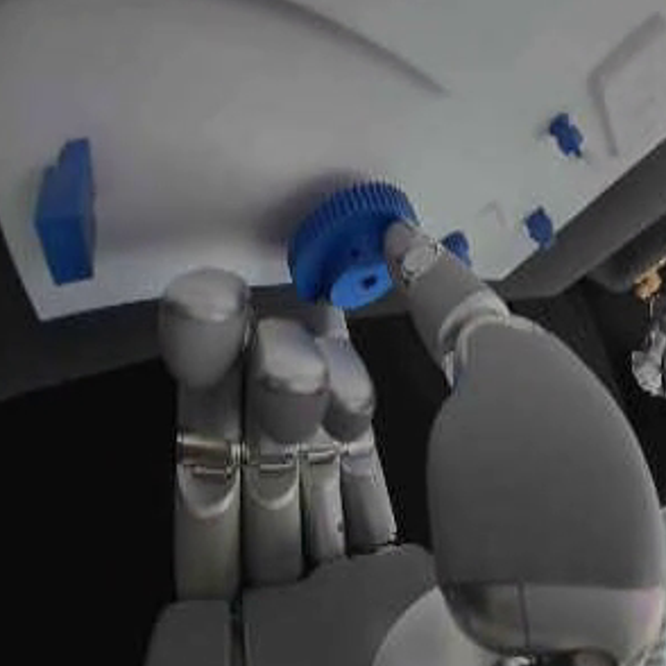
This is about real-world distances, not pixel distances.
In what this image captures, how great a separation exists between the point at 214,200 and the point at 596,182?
0.943 feet

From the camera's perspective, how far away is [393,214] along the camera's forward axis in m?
0.126

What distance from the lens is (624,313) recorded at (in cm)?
168.0

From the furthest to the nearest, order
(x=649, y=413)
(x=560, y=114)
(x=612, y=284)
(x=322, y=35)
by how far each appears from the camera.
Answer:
(x=649, y=413) → (x=612, y=284) → (x=560, y=114) → (x=322, y=35)

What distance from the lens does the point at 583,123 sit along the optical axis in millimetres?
126

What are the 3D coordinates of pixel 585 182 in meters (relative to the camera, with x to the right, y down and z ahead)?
(0.199, -0.107, 0.184)

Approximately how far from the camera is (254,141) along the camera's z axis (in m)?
0.100

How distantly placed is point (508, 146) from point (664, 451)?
3047mm

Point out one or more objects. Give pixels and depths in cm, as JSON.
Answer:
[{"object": "blue gear", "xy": [343, 241], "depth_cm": 13.1}]

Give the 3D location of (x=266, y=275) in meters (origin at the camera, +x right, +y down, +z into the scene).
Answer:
(-0.036, -0.025, 0.163)

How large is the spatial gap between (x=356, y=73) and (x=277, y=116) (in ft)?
0.092

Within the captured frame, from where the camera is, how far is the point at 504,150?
0.137 m

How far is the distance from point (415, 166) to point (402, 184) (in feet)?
0.033

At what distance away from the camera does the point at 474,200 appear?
16.9cm

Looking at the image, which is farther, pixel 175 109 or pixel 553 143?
pixel 553 143

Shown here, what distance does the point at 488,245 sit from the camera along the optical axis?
0.228 metres

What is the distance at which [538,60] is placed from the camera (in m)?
0.091
